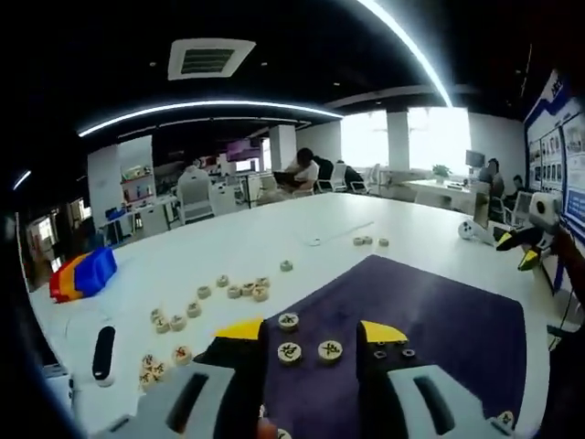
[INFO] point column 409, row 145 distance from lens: 13.0 feet
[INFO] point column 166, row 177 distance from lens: 13.5 feet
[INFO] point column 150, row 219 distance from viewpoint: 7.0 feet
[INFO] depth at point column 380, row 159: 15.3 feet
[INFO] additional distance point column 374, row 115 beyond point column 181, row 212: 7.2 feet
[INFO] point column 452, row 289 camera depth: 0.9 feet
